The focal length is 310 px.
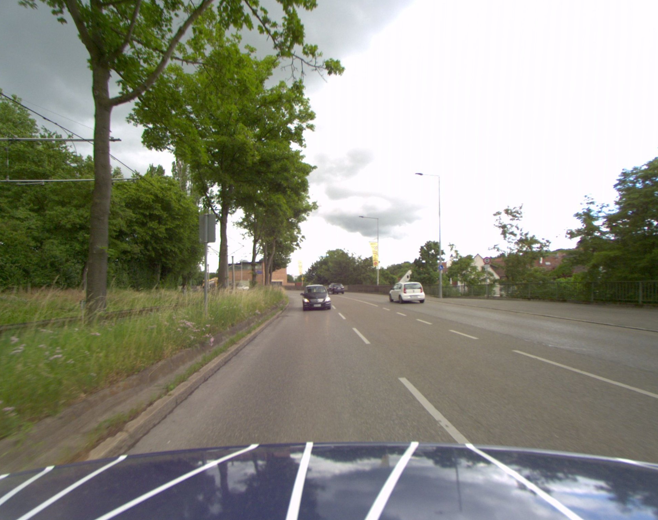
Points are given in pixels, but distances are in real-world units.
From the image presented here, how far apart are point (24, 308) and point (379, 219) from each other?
37893mm

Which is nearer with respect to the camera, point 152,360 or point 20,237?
point 152,360

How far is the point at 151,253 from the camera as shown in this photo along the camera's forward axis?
104 feet

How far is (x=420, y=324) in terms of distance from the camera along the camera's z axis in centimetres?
1202

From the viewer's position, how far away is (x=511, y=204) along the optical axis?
97.2 feet

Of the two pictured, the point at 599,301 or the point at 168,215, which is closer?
the point at 599,301

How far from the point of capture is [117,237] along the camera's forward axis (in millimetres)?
29408

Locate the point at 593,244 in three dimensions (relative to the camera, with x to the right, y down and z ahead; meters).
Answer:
(15.92, -0.81, 20.01)

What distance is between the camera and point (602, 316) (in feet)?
41.6

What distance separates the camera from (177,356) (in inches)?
205

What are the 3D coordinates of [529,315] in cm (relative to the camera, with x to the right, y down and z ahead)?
(845, 239, 1356)

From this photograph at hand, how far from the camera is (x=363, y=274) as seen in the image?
208ft

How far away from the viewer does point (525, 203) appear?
2873 cm

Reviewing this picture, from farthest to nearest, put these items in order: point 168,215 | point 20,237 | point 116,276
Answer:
point 168,215, point 116,276, point 20,237

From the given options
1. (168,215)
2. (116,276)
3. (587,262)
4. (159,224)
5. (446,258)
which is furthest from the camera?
(446,258)

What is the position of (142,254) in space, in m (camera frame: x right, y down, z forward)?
(-19.36, -0.55, 31.09)

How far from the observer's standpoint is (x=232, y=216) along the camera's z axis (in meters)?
14.7

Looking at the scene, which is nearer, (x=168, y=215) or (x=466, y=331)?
(x=466, y=331)

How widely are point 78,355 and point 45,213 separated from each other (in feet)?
76.0

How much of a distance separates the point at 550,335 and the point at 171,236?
131ft

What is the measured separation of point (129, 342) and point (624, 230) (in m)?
20.3

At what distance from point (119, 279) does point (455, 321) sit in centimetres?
2918

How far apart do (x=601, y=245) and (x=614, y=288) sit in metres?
3.90
